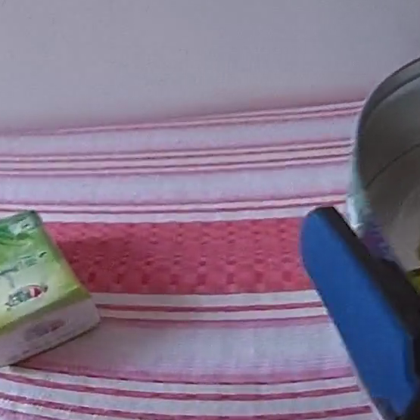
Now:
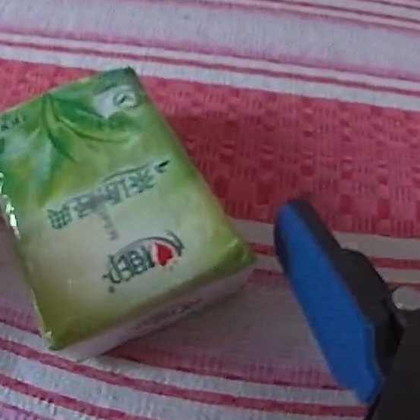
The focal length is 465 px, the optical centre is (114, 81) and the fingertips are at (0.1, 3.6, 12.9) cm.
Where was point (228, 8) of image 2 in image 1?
[112, 176]
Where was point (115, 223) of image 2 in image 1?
[14, 281]
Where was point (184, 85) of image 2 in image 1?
[76, 225]
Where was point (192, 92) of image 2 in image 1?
[81, 228]
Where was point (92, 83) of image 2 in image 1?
[11, 219]
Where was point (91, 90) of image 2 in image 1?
[10, 222]
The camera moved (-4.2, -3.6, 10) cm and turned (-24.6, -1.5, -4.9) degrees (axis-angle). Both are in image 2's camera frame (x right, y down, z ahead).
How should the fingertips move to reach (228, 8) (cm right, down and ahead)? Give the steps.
In image 1: (112, 176)
Lens distortion: small
Corrected for the turn = (112, 176) rotated by (24.6, 1.5, 4.9) degrees = (125, -27)
Shift in x = 125 − 228 = -103 px
Pixels from centre = 125 − 114 = 11 px
Depth = (focal length × move right − pixels from centre × move ahead) ÷ shift = (465 × (-4.2) − 11 × 10) ÷ (-103) = (-1953 − 110) ÷ (-103) = -2063 ÷ (-103) = 20.0 cm
Right of the camera ≈ 5.1 cm
Down from the camera ≈ -3.2 cm
Offset = (right, down, depth) − fingertips = (5.1, -3.2, 20.0) − (0.1, 3.6, 12.9) = (5.0, -6.8, 7.1) cm
Between the fingers? no
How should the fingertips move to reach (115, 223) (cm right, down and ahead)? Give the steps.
In image 1: (14, 281)
Lens distortion: too large to triangulate
Depth ≈ 10.6 cm
Right of the camera ≈ 0.0 cm
Down from the camera ≈ 3.4 cm
Offset = (right, down, depth) − fingertips = (0.0, 3.4, 10.6) − (0.1, 3.6, 12.9) = (-0.1, -0.2, -2.3) cm
Between the fingers? yes
